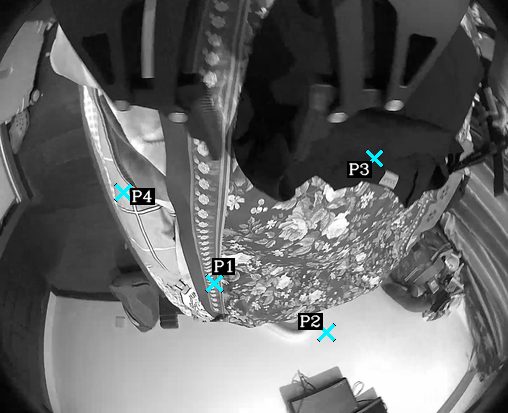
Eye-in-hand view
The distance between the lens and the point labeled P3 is 18.9 centimeters.
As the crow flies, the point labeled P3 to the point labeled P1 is 37.6 centimeters.
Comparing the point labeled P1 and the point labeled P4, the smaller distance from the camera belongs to the point labeled P4.
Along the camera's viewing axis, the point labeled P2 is 109.7 centimeters out.
